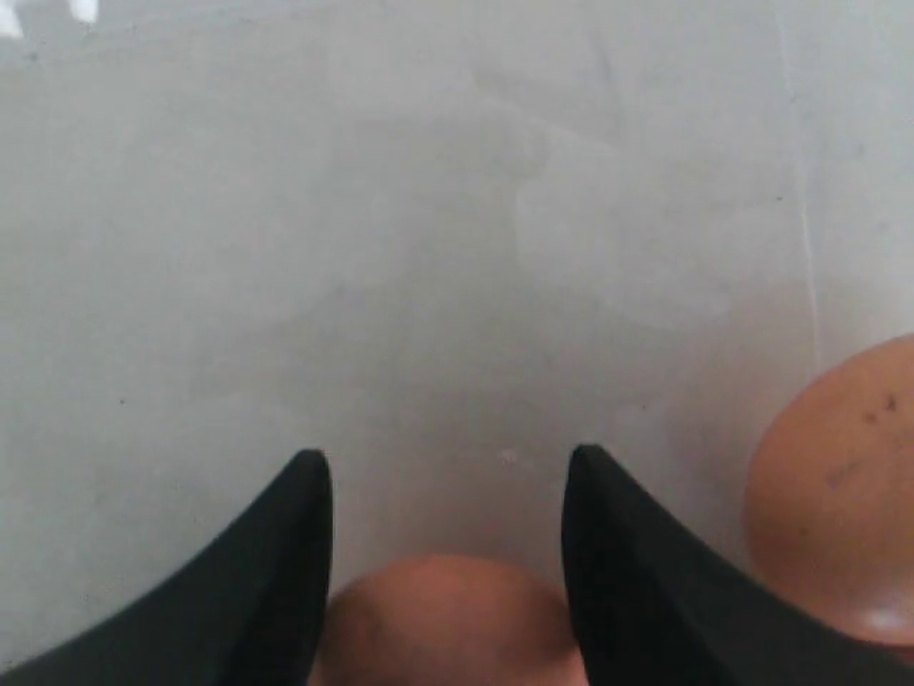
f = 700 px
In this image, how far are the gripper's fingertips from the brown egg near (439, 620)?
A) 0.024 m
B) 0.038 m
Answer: A
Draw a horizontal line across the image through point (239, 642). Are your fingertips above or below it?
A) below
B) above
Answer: B
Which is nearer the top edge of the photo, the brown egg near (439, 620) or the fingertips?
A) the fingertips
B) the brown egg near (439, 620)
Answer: A
